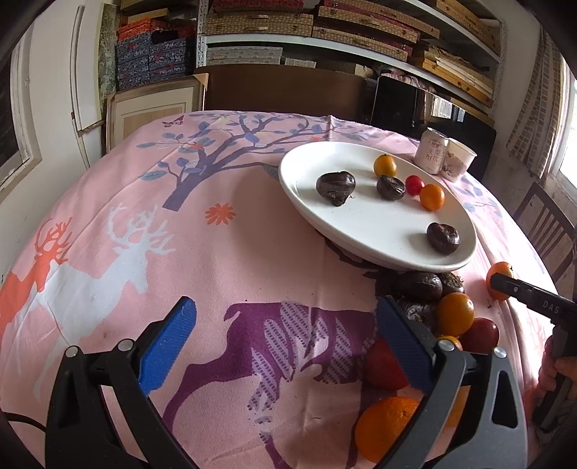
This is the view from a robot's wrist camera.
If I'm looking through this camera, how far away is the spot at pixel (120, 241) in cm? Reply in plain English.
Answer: The spot at pixel (120, 241) sits about 17.4 cm away.
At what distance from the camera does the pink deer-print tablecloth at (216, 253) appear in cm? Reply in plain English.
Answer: Its depth is about 18.5 cm.
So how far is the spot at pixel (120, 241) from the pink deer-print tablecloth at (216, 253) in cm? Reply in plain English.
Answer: Close to 10.5 cm.
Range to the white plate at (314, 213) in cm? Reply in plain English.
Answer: Approximately 17.2 cm.
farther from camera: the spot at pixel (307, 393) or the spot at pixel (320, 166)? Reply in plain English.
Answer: The spot at pixel (320, 166) is deeper.
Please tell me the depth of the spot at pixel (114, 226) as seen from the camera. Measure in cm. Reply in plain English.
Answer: The depth is 18.6 cm.
